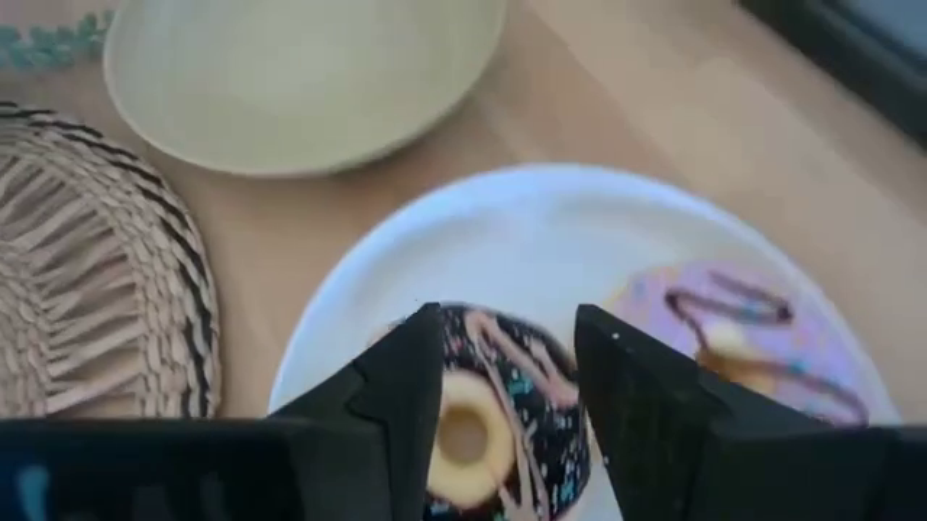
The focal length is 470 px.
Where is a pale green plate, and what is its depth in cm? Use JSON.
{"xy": [291, 73], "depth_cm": 24.4}
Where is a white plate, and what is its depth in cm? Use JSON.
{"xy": [580, 233], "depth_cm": 19.3}
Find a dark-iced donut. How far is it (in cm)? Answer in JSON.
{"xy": [485, 391], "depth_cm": 14.4}
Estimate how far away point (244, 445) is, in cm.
3.5
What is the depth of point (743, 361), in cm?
14.8
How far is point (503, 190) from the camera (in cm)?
19.0
